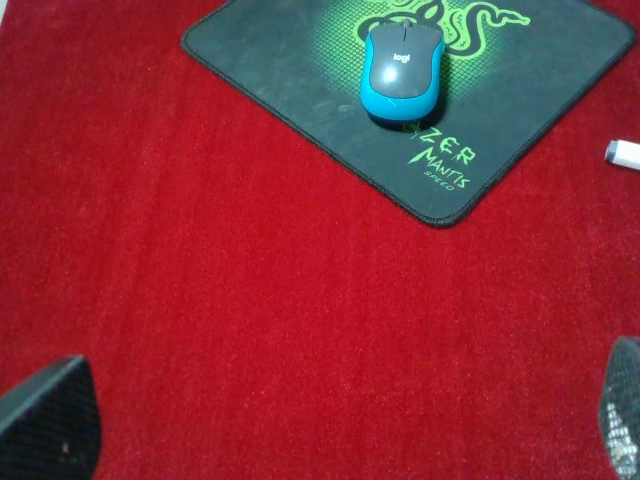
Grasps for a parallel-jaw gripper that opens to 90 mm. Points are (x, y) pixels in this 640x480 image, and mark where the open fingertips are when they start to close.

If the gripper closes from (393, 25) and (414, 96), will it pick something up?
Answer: No

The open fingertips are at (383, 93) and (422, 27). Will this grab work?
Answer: No

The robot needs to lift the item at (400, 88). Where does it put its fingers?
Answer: [[347, 81], [453, 89]]

